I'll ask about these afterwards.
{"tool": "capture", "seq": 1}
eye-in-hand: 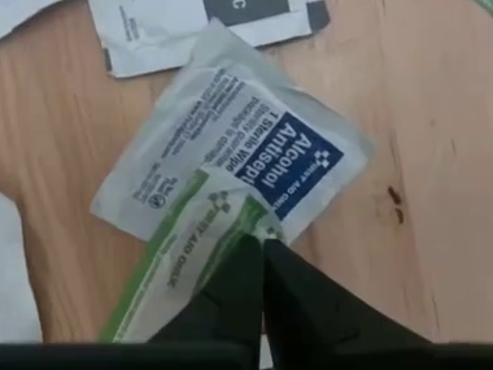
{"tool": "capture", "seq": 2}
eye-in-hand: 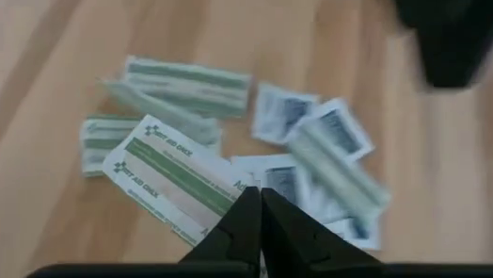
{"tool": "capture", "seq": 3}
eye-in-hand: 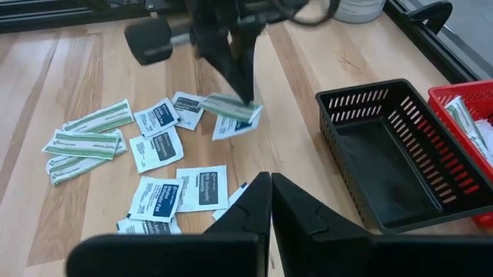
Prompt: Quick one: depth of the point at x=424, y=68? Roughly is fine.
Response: Approximately 37 centimeters.

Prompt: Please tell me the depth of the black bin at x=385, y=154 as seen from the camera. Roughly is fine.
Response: Close to 29 centimeters.

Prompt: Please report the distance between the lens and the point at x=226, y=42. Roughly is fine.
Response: Looks like 26 centimeters.

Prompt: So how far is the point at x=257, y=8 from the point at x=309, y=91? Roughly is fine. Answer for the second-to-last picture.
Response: Best guess: 9 centimeters.

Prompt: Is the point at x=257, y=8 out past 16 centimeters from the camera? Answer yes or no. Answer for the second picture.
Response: Yes.

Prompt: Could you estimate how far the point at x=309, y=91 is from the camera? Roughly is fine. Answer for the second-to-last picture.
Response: It's 25 centimeters away.

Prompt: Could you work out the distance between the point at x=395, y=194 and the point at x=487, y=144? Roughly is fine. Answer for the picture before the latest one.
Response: Around 12 centimeters, point to point.

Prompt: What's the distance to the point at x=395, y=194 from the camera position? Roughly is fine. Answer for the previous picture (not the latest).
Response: Roughly 24 centimeters.

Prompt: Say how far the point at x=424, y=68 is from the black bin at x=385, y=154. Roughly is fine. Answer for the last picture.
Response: Straight line: 18 centimeters.

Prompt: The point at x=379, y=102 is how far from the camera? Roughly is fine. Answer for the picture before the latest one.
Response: Close to 26 centimeters.

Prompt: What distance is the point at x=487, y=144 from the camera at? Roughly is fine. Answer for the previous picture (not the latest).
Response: Somewhere near 28 centimeters.

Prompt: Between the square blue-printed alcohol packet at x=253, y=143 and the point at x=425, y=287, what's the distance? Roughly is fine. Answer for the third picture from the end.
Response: approx 5 centimeters

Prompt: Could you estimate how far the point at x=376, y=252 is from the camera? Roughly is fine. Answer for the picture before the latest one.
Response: Roughly 22 centimeters from the viewpoint.

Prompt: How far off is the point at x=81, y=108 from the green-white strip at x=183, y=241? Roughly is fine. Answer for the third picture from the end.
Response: Around 3 centimeters, point to point.

